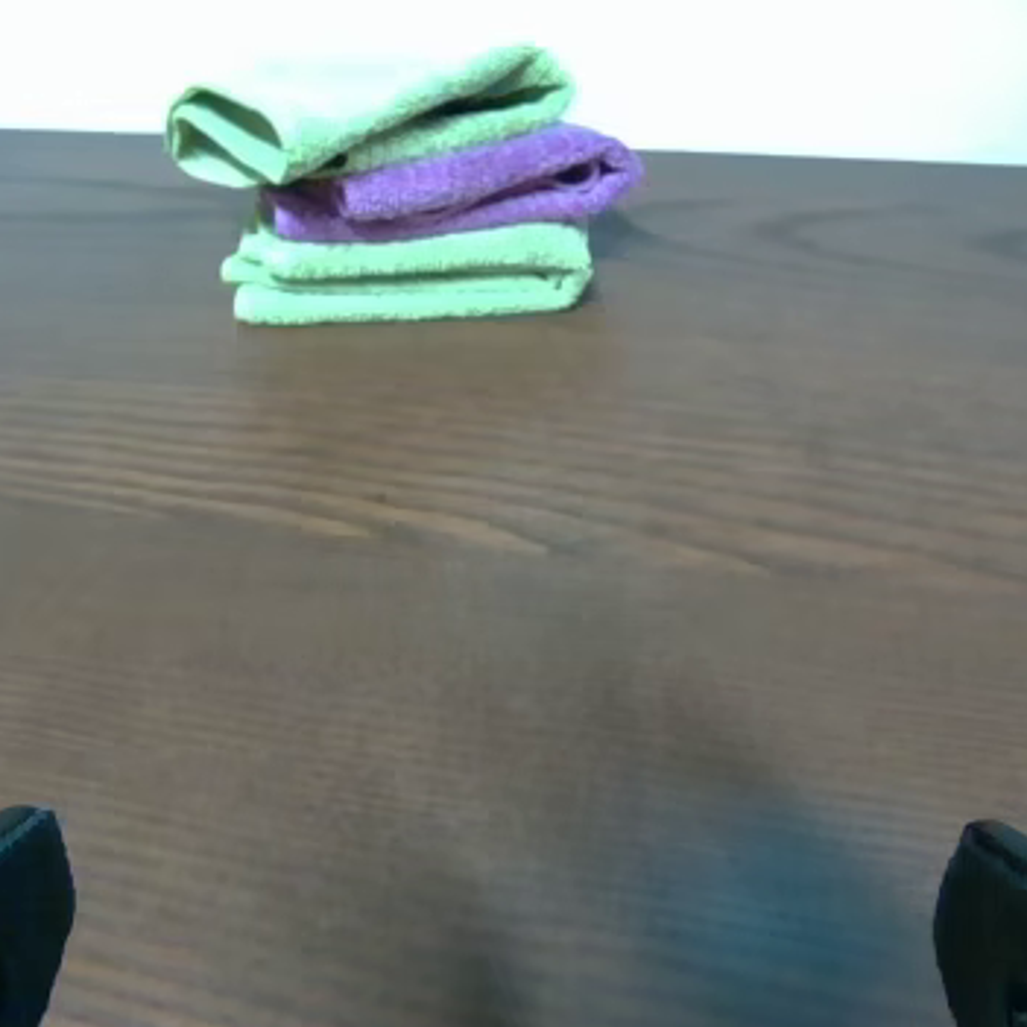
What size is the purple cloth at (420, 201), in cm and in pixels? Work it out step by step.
Real size ≈ 16.2 cm
Edges: (277, 230), (635, 158)
Size in the image = √((635 − 277)² + (230 − 158)²) = 365 px
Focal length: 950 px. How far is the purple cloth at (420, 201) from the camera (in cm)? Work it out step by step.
Depth = focal length × real size ÷ size in the image = 950 × 16.2 ÷ 365 = 42.2 cm
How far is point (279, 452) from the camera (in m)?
0.365
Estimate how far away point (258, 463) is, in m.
0.359
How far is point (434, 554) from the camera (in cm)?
32.3
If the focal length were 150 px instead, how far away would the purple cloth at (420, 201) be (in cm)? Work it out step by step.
Depth = focal length × real size ÷ size in the image = 150 × 16.2 ÷ 365 = 6.7 cm
